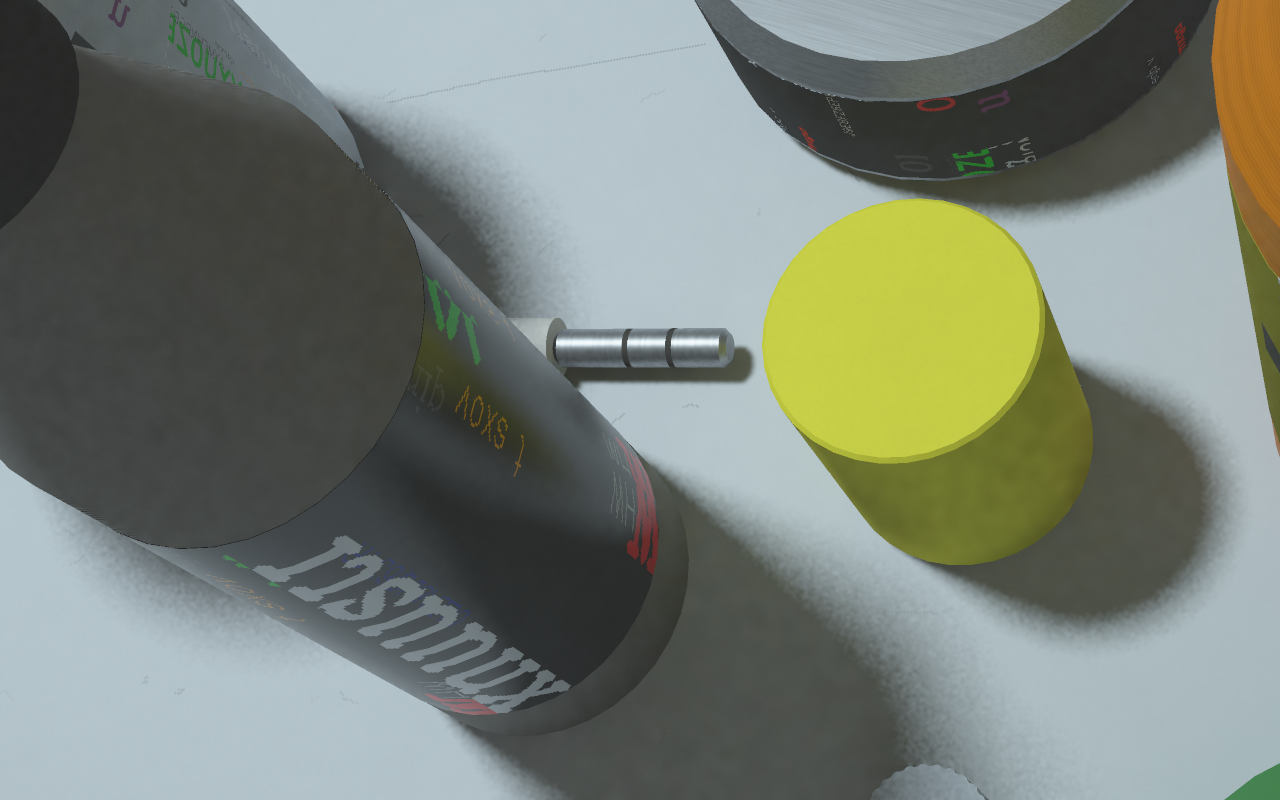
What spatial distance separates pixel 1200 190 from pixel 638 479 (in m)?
0.098

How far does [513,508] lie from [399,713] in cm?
8.0

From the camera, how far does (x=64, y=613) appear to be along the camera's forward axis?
0.360 meters

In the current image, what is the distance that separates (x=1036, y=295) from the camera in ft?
0.886

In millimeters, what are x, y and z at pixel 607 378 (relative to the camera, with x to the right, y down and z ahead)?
(-5, -4, 341)

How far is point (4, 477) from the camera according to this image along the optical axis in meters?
0.376

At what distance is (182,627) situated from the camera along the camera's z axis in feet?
1.152

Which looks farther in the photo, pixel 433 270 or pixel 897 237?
pixel 897 237

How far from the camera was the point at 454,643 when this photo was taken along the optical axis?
278 millimetres

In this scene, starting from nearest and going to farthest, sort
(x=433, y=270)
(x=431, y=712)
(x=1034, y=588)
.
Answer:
1. (x=433, y=270)
2. (x=1034, y=588)
3. (x=431, y=712)

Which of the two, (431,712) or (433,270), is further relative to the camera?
(431,712)

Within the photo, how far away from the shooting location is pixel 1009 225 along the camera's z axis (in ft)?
1.073

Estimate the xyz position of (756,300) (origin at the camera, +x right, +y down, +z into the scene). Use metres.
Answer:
(0.019, -0.016, 0.337)

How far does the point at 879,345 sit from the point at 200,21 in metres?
0.118

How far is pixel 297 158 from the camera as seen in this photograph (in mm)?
222

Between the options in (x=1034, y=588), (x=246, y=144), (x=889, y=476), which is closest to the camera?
(x=246, y=144)

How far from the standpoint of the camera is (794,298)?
28.2cm

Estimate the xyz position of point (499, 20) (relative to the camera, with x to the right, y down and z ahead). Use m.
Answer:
(-0.026, -0.069, 0.376)

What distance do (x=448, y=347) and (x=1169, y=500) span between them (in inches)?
4.66

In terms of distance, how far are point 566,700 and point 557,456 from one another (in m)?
0.052

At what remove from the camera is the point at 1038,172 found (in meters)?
0.329

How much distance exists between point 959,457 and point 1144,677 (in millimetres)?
51

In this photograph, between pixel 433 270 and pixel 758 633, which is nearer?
pixel 433 270
